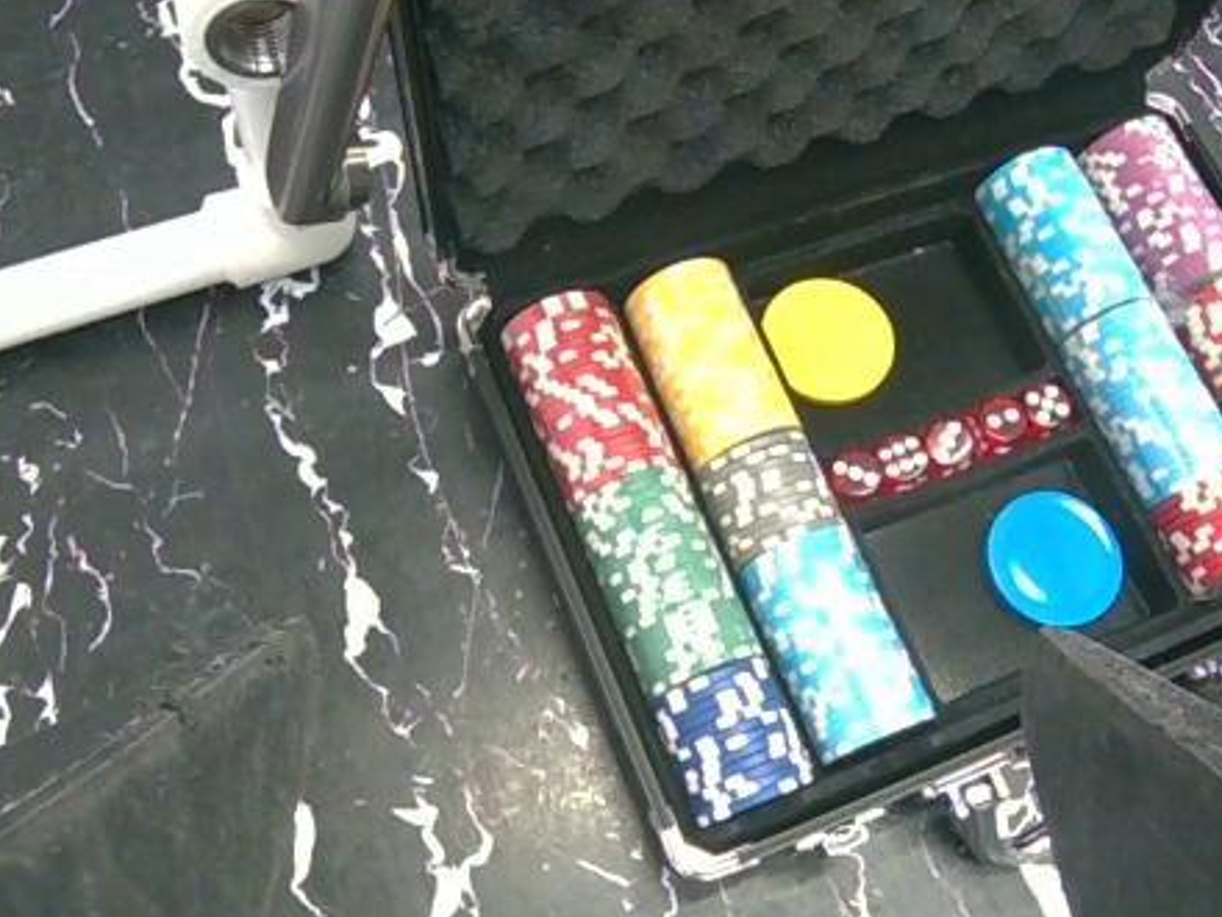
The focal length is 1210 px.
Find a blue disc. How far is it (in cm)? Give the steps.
Position in the image: (1053, 554)
Opposite edges: (987, 558), (1120, 558)
Size in the image = 1120 - 987 = 133 px
True size ≈ 4.8 cm
Depth = focal length · true size / size in the image = 1210 · 4.8 / 133 = 43.7 cm
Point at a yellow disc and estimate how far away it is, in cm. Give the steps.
Position in the image: (823, 320)
Opposite edges: (804, 282), (861, 396)
Size in the image = √((861 - 804)² + (396 - 282)²) = 127 px
True size ≈ 4.9 cm
Depth = focal length · true size / size in the image = 1210 · 4.9 / 127 = 46.7 cm
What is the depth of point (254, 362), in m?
0.428
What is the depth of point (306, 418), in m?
0.423
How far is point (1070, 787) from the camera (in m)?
0.127
